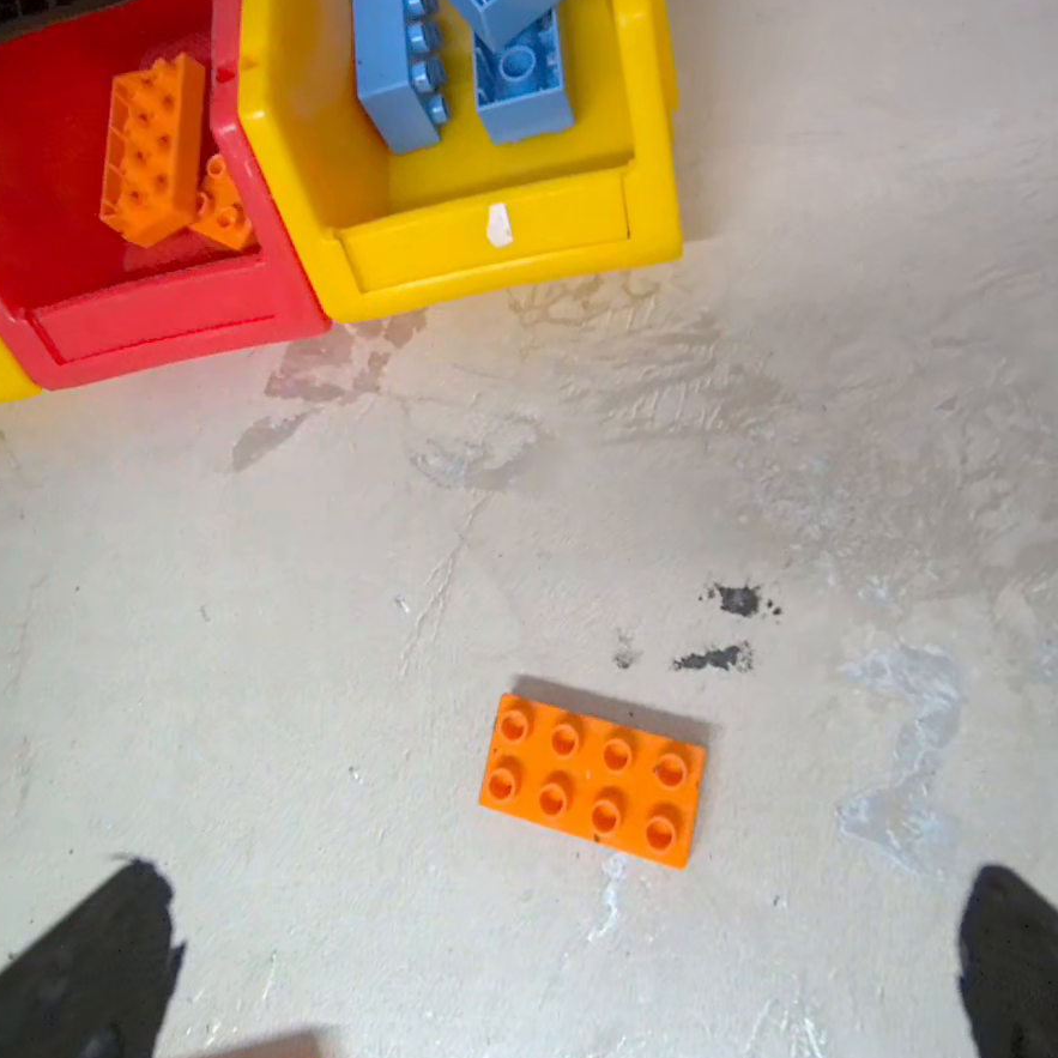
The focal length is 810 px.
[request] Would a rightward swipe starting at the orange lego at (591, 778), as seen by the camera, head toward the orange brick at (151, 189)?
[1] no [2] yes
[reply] 1
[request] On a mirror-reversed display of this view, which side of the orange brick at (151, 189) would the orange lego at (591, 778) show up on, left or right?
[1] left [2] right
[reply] 1
